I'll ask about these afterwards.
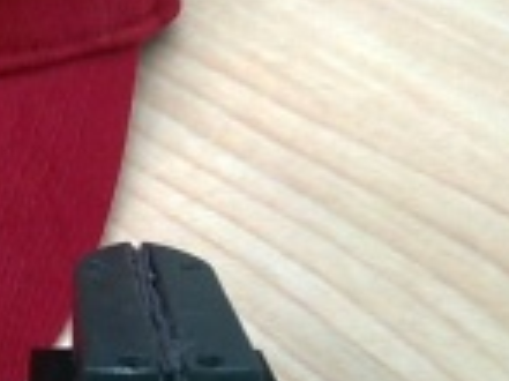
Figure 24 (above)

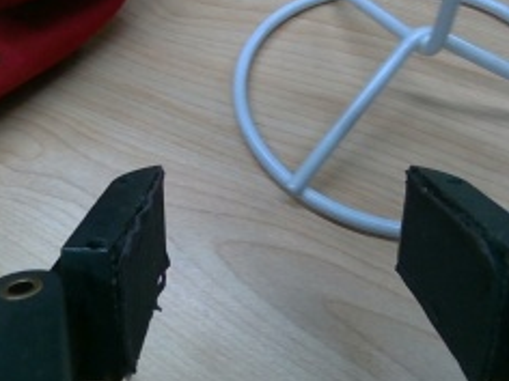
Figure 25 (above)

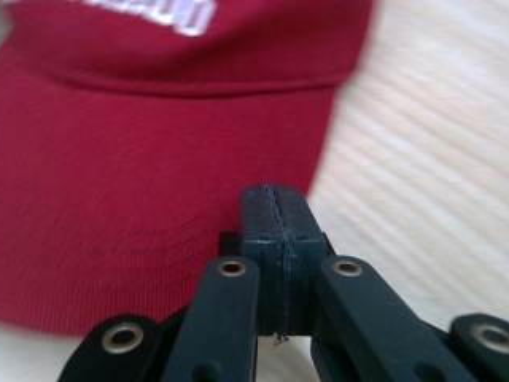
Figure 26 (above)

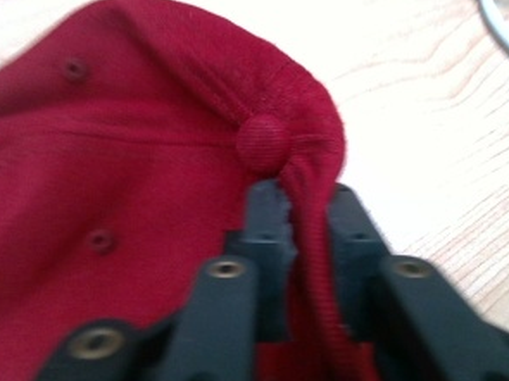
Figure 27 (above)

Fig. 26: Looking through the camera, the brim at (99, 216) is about 4.3 inches away.
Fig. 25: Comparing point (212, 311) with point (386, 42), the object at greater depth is point (386, 42).
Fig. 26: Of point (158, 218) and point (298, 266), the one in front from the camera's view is point (298, 266).
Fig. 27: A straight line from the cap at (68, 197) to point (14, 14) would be 5.5 inches long.
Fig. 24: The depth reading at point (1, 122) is 6.1 inches.
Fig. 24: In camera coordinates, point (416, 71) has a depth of 8.3 inches.
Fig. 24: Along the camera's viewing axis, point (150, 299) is 3.5 inches out.
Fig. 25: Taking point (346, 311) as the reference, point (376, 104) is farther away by 1.7 inches.
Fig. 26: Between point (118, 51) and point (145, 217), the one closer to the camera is point (145, 217).
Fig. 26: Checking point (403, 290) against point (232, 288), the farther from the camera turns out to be point (403, 290).
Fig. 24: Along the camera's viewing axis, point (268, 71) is 8.1 inches out.
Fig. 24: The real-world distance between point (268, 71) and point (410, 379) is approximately 3.5 inches.
